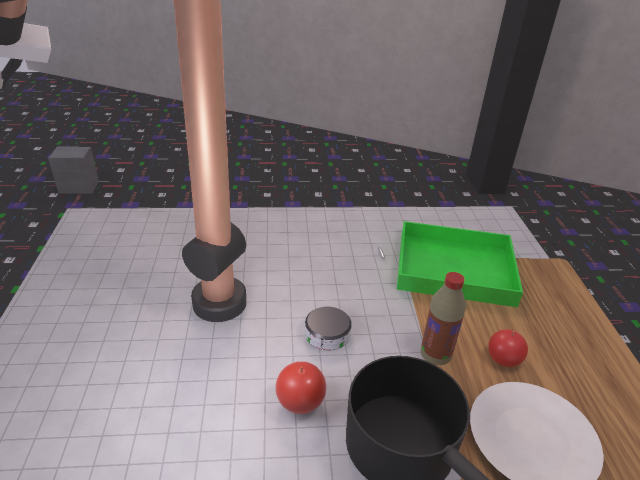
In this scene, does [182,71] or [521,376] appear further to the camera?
[521,376]

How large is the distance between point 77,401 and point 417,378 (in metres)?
0.54

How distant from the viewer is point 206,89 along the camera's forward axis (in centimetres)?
72.6

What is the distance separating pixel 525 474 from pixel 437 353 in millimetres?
228

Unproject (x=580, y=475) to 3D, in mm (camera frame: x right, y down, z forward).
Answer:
(372, 336, 733)

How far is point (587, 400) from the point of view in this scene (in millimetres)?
856

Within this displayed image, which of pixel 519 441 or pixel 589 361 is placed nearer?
pixel 519 441

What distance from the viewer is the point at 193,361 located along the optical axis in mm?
889

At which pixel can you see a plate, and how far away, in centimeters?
[535,434], 79.4 centimeters

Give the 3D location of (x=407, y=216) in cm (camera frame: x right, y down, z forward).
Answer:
(22.2, -6.0, 130.1)

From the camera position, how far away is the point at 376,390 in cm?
82.4

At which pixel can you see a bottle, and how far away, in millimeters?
(444, 321), 846 millimeters

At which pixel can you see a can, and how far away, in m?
(328, 328), 0.919 m

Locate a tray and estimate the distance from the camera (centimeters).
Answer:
(462, 257), 116.3 centimeters

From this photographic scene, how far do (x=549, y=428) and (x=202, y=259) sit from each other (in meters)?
0.63

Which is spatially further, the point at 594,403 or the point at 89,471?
the point at 594,403

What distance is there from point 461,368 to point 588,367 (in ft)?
0.76

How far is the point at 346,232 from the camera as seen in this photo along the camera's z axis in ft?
4.04

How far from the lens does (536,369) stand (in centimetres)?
90.6

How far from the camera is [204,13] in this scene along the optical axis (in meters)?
0.67

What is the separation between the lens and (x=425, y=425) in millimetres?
799
